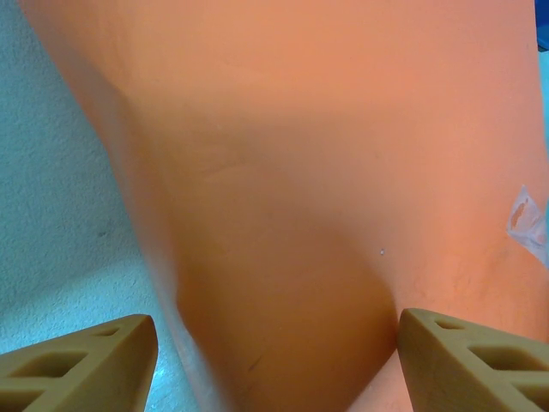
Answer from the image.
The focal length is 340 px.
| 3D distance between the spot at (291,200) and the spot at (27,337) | 0.099 meters |
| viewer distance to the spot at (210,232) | 0.067 meters |
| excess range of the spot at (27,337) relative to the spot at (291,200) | 0.032 meters |
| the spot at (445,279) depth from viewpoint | 0.104 meters |
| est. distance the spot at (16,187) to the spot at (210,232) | 0.076 meters |
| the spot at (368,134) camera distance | 0.083 meters |
